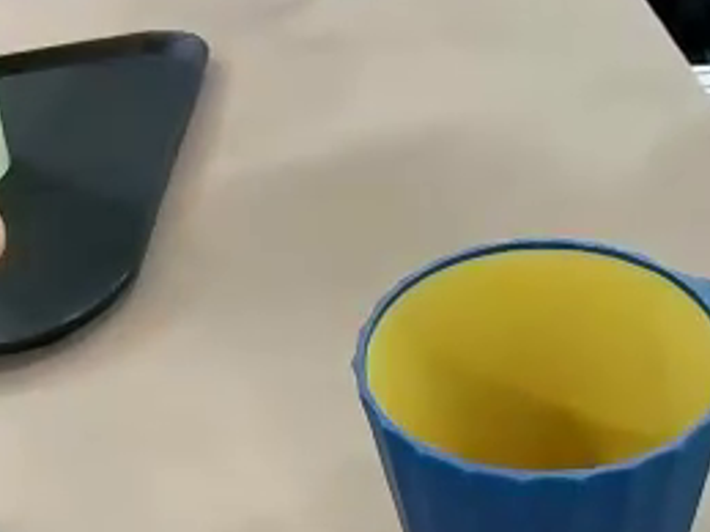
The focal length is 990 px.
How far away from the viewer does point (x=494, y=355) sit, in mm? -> Around 232 mm.
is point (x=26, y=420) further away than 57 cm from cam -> no
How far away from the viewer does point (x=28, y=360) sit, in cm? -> It's 40.5 cm away.
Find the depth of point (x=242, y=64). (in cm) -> Roughly 63.6 cm from the viewpoint.
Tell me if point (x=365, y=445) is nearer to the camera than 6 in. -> no
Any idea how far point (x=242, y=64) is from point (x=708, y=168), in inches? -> approx 12.2 in
